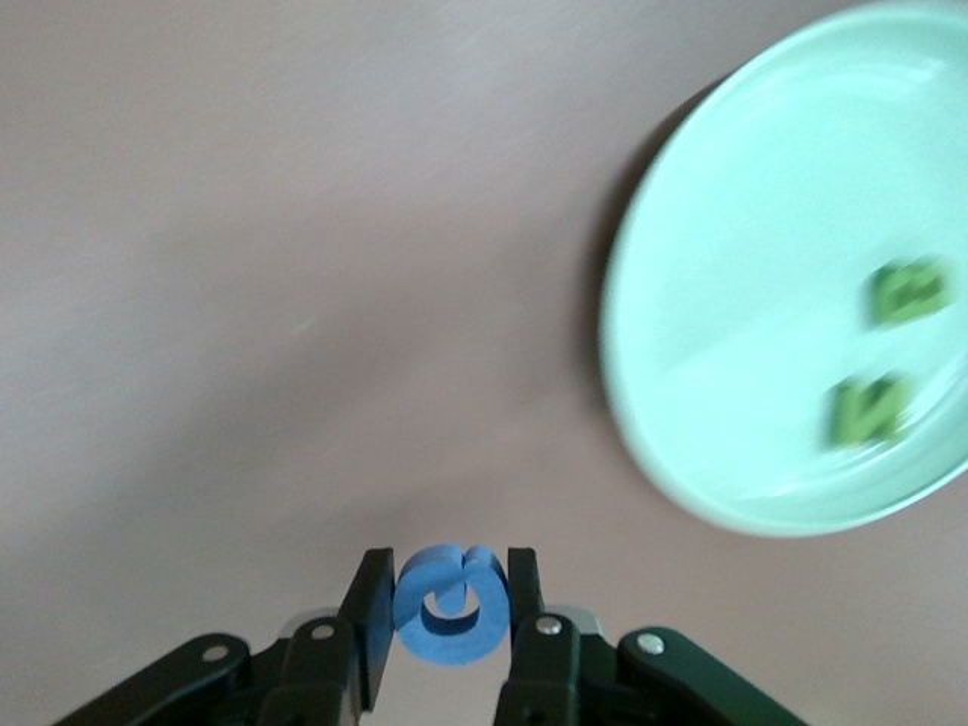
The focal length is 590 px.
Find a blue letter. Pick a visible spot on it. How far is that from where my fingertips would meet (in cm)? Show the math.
Where the fingertips would meet: pixel (448, 578), depth ≈ 16.4 cm
Blue letter: pixel (448, 608), depth ≈ 15.2 cm
Forward = object depth - fingertip depth = 15.2 - 16.4 = -1.2 cm
Right of the fingertips ≈ 0.1 cm
Down from the fingertips ≈ 0.4 cm
Straight-line distance = √(forward² + right² + down²) = √((-1.2)² + 0.1² + 0.4²) = 1.3 cm
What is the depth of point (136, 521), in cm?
23.1
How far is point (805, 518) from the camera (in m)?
0.253
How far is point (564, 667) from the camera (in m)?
0.101
